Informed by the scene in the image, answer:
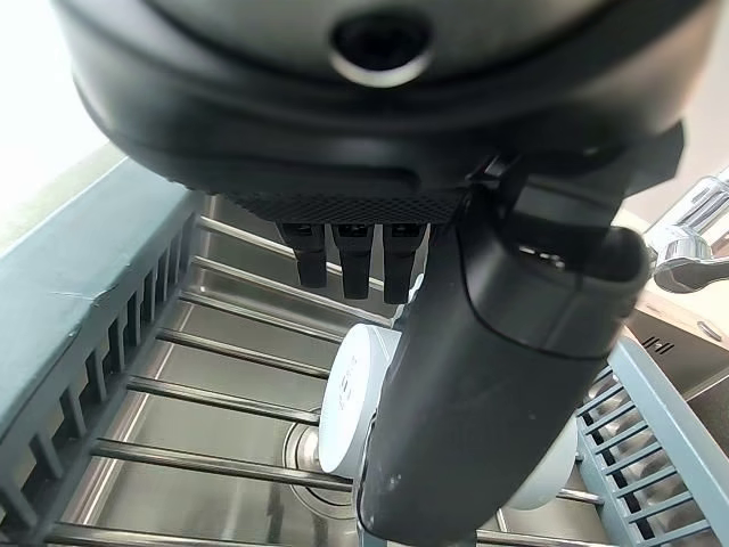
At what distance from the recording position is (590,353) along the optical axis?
0.062 metres

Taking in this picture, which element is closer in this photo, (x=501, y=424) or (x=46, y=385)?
(x=501, y=424)

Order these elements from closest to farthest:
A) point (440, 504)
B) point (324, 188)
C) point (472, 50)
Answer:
point (472, 50) → point (324, 188) → point (440, 504)

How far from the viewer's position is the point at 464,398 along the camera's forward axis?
6.9 cm

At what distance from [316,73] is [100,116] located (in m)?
0.033

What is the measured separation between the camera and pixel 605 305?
0.057 meters

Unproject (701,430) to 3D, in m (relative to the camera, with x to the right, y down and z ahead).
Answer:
(0.218, 0.098, 0.233)

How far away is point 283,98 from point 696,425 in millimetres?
321

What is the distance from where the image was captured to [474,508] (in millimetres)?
86

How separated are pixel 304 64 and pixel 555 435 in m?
0.081

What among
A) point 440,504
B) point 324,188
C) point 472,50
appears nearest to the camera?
point 472,50

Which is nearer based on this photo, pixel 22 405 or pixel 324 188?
pixel 324 188

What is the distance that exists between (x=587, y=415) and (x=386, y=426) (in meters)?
0.286

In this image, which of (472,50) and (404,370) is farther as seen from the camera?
(404,370)

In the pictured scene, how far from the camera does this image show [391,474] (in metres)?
0.086

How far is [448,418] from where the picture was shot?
2.83 inches

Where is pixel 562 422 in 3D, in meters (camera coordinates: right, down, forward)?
(0.037, 0.028, 0.071)

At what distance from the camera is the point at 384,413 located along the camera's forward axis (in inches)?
3.41

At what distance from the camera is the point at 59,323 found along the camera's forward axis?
0.100 m

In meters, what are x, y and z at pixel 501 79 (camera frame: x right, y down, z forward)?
(0.015, -0.026, 0.043)

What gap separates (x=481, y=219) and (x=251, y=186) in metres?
0.042

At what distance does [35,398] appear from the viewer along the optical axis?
0.091 m
